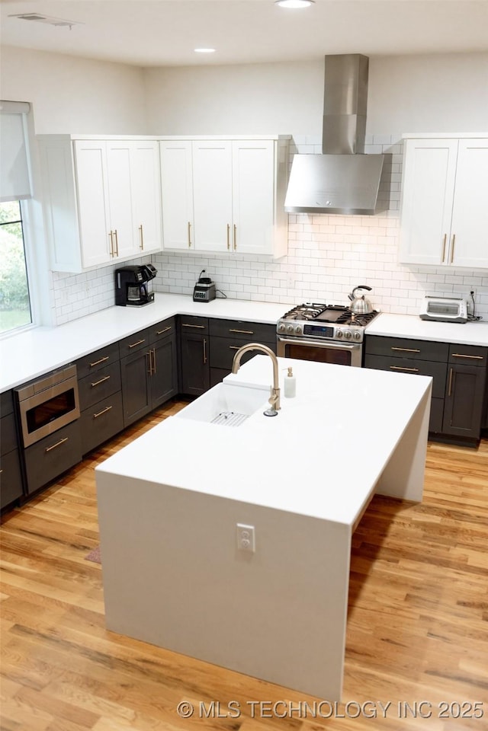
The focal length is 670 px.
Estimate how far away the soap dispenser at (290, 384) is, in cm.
390.5
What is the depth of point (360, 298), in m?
5.83
